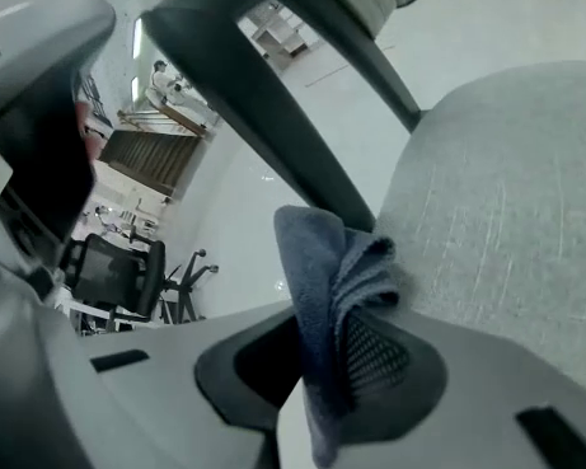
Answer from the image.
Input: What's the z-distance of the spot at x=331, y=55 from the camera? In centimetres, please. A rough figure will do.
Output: 141 cm.
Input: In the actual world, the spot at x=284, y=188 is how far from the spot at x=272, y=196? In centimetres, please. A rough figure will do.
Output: 10 cm.
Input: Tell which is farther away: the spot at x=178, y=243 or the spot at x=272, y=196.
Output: The spot at x=178, y=243.
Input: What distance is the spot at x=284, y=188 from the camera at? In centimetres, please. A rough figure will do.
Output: 115 cm.
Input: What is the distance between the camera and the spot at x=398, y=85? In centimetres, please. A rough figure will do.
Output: 14 cm.
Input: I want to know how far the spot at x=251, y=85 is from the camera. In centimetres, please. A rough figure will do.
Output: 8 cm.
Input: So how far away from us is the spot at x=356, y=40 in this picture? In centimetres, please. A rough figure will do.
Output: 10 cm.
